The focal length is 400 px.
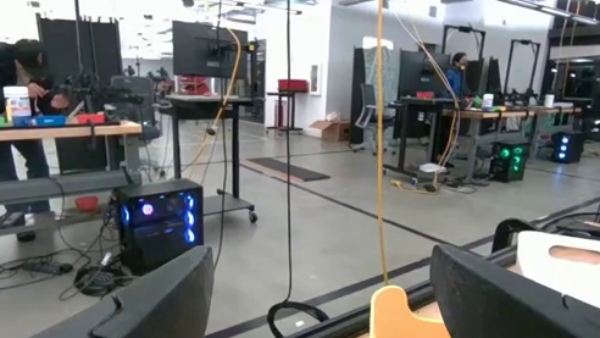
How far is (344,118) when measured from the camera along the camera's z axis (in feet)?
18.83

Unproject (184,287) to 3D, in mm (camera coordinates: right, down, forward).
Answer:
(-24, 25, 81)

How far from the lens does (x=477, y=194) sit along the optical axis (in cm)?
354.3

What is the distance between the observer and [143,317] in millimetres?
65

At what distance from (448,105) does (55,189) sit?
352.4cm

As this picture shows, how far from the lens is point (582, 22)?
4.81 meters

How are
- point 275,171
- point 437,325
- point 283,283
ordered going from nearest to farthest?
point 437,325, point 283,283, point 275,171

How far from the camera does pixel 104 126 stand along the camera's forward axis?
1.55m

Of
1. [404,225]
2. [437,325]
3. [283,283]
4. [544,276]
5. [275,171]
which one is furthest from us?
[275,171]

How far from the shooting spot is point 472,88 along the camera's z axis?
4.39 meters

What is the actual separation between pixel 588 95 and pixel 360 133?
8.885 ft

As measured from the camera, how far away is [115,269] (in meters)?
1.95

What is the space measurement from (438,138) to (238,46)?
2594 mm

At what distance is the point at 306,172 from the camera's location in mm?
4079

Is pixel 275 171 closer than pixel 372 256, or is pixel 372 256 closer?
pixel 372 256

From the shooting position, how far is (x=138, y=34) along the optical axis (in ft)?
13.69

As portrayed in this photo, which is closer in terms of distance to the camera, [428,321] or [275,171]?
[428,321]

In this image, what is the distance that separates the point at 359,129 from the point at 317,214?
261.3 cm

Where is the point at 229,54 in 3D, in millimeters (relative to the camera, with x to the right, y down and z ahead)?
(-411, -666, 2319)

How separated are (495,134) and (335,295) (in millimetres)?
3088

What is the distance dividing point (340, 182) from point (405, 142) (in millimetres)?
952

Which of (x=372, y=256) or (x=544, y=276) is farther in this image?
(x=372, y=256)

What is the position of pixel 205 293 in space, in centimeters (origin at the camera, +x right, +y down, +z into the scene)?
(-2.3, 3.1, 9.5)
